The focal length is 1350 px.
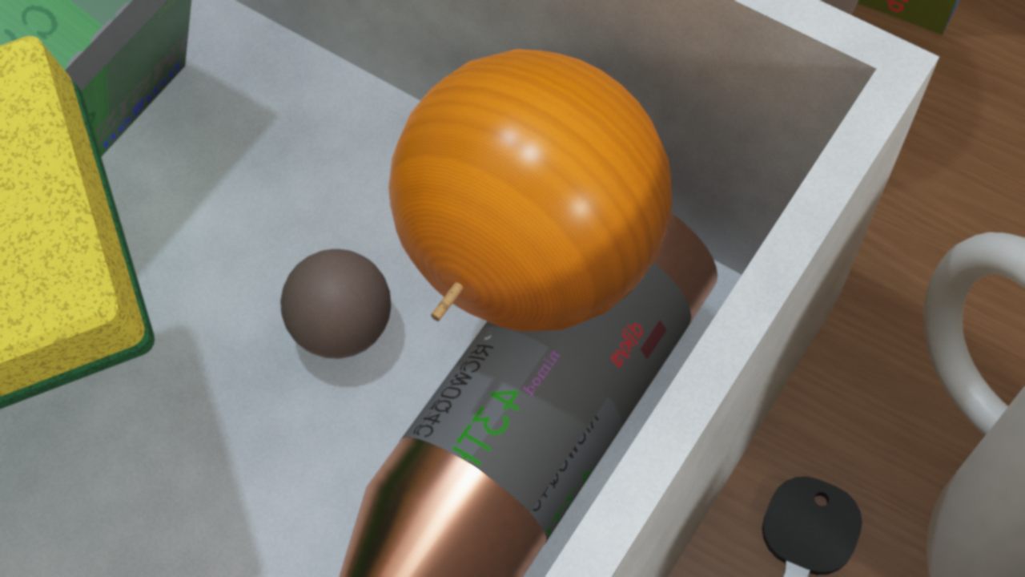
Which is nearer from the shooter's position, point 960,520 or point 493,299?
point 493,299

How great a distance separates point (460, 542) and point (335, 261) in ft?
0.309

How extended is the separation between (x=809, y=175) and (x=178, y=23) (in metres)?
0.212

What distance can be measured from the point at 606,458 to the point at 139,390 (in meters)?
0.138

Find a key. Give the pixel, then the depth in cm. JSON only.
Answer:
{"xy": [811, 526], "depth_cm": 37.2}

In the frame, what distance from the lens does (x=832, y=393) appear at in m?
0.394

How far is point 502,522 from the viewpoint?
333 mm

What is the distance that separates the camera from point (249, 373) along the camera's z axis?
39.9 cm

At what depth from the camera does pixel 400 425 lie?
390mm

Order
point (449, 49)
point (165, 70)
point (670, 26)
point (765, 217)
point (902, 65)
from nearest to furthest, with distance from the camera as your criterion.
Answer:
point (902, 65)
point (670, 26)
point (765, 217)
point (449, 49)
point (165, 70)

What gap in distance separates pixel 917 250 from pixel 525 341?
13.9 cm

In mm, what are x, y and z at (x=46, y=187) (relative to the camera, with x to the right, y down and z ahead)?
(-100, -21, 289)

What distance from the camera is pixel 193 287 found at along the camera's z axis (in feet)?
1.353

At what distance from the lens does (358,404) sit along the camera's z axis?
1.290 ft

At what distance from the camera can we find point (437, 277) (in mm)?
322

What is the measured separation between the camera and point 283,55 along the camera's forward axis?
451mm

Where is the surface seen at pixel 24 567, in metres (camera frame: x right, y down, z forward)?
(-0.135, 0.077, 0.374)

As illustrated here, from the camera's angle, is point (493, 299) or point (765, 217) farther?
point (765, 217)
